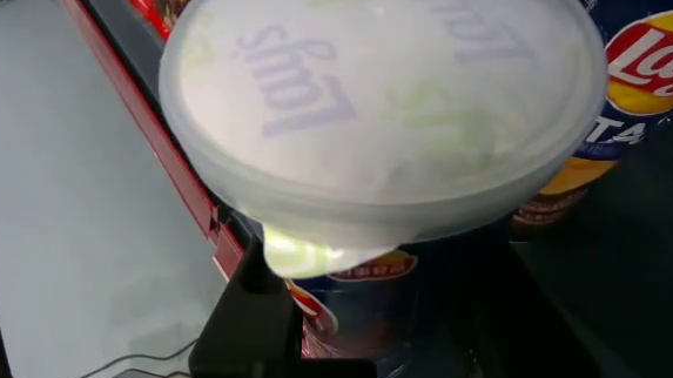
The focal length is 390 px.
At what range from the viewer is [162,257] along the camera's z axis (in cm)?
121.7

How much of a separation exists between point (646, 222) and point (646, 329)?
79mm

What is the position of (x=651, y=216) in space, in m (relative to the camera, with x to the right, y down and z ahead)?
(0.229, 0.020, 0.278)

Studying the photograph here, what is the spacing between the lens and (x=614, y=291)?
252mm

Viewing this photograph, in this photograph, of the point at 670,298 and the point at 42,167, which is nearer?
the point at 670,298

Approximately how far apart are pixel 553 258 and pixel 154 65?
40.0cm

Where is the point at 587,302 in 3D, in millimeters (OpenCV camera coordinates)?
(165, 74, 250)

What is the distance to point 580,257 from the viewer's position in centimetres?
26.5

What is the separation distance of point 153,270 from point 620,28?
131.6 cm

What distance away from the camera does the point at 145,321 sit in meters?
1.150

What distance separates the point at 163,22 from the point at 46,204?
130.2 cm

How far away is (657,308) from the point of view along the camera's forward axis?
0.245 metres

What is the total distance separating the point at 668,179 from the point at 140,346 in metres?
1.256

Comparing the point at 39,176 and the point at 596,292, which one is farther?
the point at 39,176

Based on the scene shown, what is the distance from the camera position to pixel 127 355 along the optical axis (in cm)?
110.7

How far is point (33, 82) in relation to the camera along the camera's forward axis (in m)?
1.685

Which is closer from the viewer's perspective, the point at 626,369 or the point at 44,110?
the point at 626,369

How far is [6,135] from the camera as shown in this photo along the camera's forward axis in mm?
1559

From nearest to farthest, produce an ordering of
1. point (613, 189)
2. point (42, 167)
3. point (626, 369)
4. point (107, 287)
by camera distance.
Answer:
point (626, 369) < point (613, 189) < point (107, 287) < point (42, 167)

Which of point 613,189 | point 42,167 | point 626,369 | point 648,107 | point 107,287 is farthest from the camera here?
point 42,167

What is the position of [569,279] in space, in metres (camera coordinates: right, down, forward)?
(0.157, 0.062, 0.258)

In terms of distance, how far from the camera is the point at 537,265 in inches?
10.42

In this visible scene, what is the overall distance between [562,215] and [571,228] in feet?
0.151
